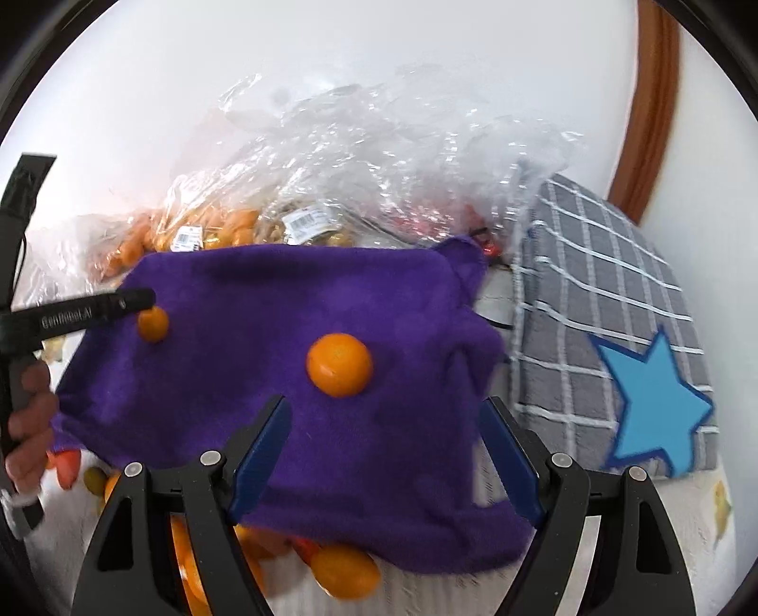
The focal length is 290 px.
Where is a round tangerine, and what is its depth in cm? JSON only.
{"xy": [346, 572], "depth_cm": 9.6}
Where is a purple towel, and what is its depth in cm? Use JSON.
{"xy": [374, 471], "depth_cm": 15.0}
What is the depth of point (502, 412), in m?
0.093
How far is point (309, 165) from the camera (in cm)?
28.4
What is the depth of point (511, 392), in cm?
17.4
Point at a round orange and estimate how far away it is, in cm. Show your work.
Location: (338, 362)
Edges: (316, 341), (363, 389)
Span in pixels = sqrt((363 - 316)^2 + (389 - 341)^2) = 67 px
Actual span: about 4.1 cm
Distance from the camera = focal length * actual span / span in pixels = 290 * 4.1 / 67 = 17.7 cm
